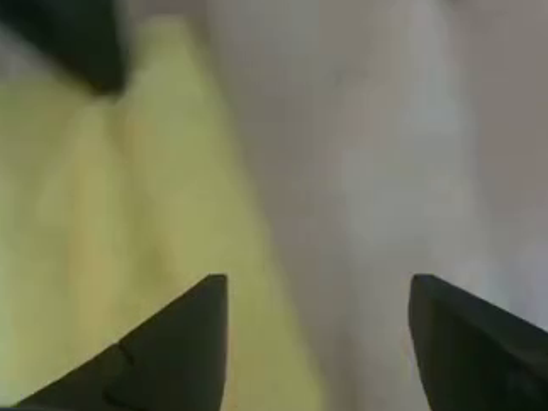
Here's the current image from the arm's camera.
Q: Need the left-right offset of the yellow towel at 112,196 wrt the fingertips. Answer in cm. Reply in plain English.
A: The lateral move that lines the hand up with the yellow towel at 112,196 is 6.8 cm to the left.
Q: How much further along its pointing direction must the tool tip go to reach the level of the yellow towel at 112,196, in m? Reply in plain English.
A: Along where the gripper points, the separation between its tips and the yellow towel at 112,196 is 0.099 m.
